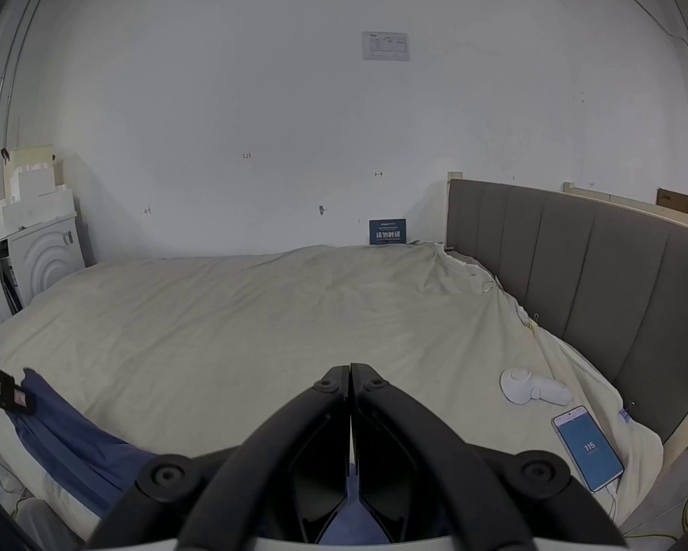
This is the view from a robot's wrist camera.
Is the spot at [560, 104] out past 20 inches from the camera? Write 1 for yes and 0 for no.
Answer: 1
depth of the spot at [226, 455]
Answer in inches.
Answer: 2.3 inches
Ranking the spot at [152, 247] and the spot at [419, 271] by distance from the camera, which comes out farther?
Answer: The spot at [152, 247]
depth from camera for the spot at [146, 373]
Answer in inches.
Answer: 16.8 inches
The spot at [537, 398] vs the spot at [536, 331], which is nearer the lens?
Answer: The spot at [537, 398]
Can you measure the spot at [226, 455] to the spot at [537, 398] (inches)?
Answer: 18.3 inches
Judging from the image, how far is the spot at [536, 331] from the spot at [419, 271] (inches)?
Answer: 17.1 inches
